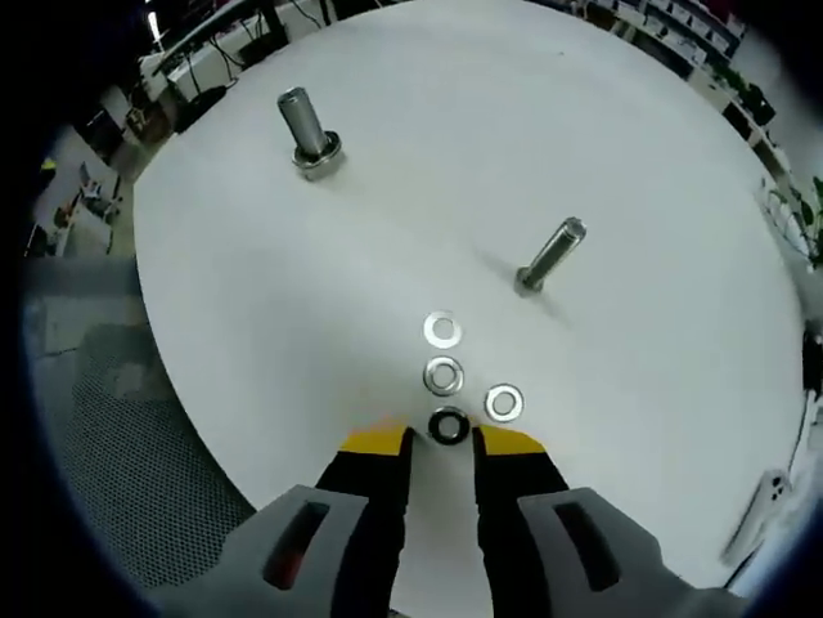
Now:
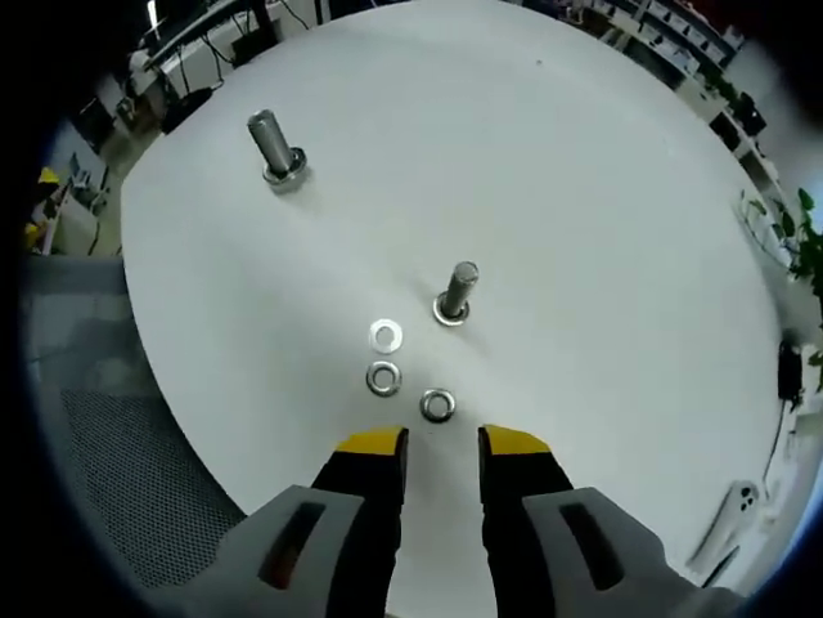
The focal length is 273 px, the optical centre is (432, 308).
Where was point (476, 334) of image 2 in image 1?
[540, 324]
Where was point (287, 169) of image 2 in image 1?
[319, 153]
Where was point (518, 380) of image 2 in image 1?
[584, 372]
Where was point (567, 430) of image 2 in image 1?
[628, 424]
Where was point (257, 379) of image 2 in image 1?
[292, 381]
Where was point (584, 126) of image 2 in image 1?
[616, 115]
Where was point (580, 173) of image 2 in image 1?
[620, 160]
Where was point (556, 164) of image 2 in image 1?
[597, 151]
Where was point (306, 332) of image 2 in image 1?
[350, 327]
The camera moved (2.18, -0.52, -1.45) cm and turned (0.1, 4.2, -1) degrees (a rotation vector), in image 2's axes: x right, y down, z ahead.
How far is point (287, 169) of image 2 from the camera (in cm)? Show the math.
Same point in image 1: (319, 153)
Lens distortion: too large to triangulate
Depth ≈ 16.0 cm
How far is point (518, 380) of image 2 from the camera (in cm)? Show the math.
Same point in image 1: (584, 372)
Lens distortion: too large to triangulate
Depth ≈ 14.8 cm
